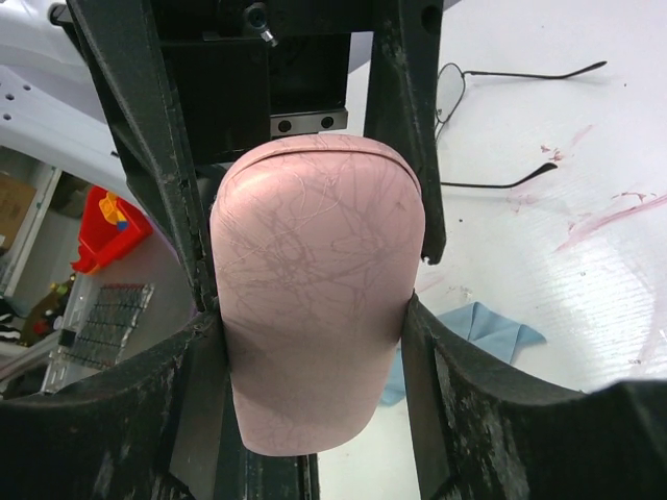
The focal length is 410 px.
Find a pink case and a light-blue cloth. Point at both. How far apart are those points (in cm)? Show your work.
Pink case: pixel (318, 214), depth ≈ 10.2 cm
Light-blue cloth: pixel (475, 323), depth ≈ 33.6 cm
Offset across the image ≈ 13.7 cm
Depth offset = 33.6 − 10.2 = 23.4 cm
Total distance = √(offset across the image² + depth offset²) = √(13.7² + 23.4²) = 27.1 cm
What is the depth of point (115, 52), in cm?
11.0
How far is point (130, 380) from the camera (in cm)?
7.6
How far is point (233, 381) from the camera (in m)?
0.133
